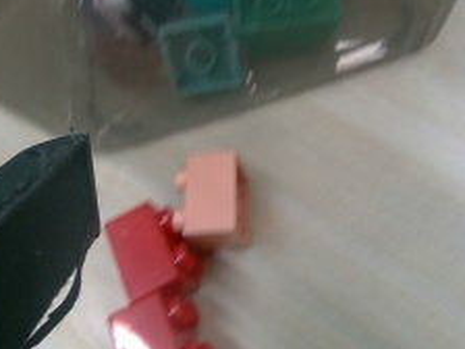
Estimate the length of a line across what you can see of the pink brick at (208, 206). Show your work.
Actual size ≈ 3.6 cm
Opposite edges: (208, 152), (208, 246)
Size in the image = 246 − 152 = 94 px
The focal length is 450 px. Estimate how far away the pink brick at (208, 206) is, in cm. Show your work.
Distance from the camera = focal length × actual size ÷ size in the image = 450 × 3.6 ÷ 94 = 17.2 cm
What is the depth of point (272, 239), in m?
0.190
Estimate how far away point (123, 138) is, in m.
0.205
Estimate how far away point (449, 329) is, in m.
0.167
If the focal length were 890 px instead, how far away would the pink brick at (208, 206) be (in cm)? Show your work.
Distance from the camera = focal length × actual size ÷ size in the image = 890 × 3.6 ÷ 94 = 34.1 cm
